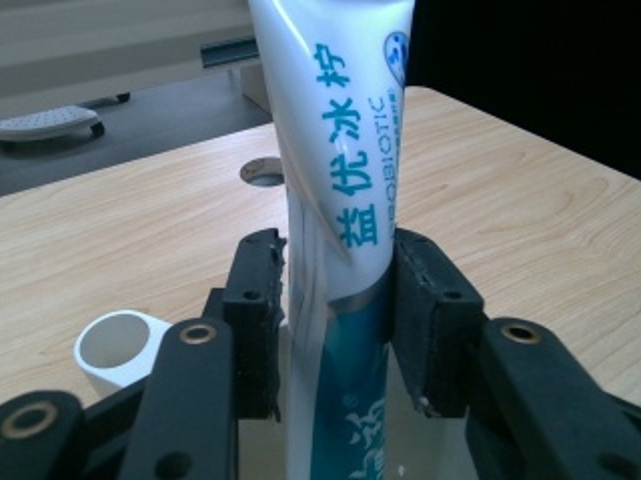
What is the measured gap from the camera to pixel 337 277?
0.09 m

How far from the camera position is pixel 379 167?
8.3cm

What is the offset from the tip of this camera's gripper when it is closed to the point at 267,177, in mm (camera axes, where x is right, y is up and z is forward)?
(-47, 61, 256)

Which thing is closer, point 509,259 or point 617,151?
point 509,259

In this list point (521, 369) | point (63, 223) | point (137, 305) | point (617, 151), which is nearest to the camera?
point (521, 369)

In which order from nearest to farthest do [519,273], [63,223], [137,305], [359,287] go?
[359,287]
[137,305]
[519,273]
[63,223]

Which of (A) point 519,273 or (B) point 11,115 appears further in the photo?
(B) point 11,115

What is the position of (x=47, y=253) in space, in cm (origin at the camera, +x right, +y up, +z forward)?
(-19.4, -0.9, 29.3)

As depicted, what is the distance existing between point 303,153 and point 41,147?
6.469ft

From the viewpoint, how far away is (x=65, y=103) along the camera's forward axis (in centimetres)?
118.4

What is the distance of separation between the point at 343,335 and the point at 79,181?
14.15 inches

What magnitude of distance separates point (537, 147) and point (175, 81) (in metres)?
1.17

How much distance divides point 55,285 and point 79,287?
0.02 m

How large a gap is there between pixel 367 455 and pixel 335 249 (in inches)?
1.80

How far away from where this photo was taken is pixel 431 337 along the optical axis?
7.6cm

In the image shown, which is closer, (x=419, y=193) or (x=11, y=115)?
(x=419, y=193)

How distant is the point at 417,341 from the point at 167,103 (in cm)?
213.6

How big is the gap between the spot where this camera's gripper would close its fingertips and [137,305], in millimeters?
186

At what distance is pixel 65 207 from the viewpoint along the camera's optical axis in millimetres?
336

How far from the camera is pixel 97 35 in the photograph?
1131 millimetres

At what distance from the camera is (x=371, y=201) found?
83 mm

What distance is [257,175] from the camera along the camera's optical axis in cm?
37.2

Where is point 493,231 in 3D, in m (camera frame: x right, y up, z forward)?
(0.120, 0.006, 0.314)

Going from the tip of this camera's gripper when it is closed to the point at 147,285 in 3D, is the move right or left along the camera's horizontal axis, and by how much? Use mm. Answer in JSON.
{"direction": "left", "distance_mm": 112}

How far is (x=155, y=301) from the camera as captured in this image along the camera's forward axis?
0.857ft

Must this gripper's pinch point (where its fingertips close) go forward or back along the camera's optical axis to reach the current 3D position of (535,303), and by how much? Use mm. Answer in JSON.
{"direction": "forward", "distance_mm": 150}

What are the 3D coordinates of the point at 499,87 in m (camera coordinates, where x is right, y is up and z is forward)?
(0.500, 0.431, 1.260)
